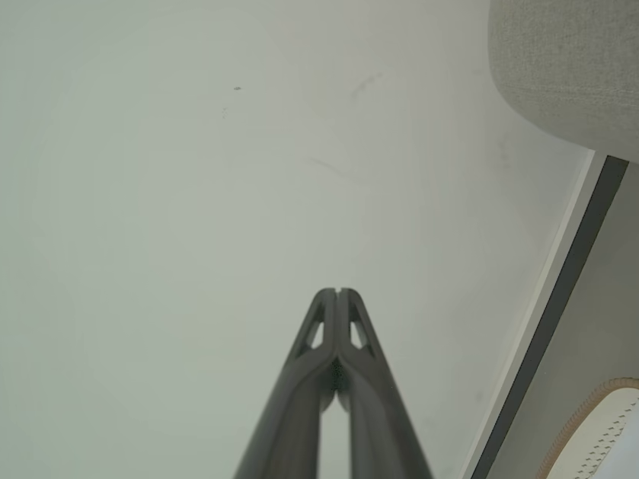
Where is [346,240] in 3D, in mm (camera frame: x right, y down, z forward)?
(42, 2, 595)

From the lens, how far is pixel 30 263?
59.7 cm

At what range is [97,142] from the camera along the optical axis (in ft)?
1.76

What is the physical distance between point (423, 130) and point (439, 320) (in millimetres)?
329

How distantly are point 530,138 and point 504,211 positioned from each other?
11.2cm

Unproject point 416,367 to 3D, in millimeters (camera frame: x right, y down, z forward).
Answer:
(188, 248, 688)

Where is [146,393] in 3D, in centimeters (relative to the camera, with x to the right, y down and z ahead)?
(-33.2, 29.5, 70.0)

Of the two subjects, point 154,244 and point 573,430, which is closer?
point 573,430

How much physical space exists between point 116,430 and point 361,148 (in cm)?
72.3

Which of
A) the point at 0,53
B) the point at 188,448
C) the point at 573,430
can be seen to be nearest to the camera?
the point at 573,430

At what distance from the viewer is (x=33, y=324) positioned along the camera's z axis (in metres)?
0.64

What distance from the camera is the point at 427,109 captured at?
0.53m

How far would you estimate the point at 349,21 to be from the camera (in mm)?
490

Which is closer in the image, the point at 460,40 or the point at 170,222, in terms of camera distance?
the point at 460,40

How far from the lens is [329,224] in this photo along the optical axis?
0.58 metres

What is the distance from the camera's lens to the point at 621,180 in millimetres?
560

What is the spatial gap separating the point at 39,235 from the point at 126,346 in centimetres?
22.6

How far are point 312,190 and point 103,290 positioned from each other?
383mm

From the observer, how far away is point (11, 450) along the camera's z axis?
0.73 m

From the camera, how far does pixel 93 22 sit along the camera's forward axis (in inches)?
19.17

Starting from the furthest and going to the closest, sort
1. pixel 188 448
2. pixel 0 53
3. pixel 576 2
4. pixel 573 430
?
pixel 188 448, pixel 0 53, pixel 573 430, pixel 576 2

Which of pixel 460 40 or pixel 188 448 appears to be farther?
pixel 188 448

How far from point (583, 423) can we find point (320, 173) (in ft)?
1.54
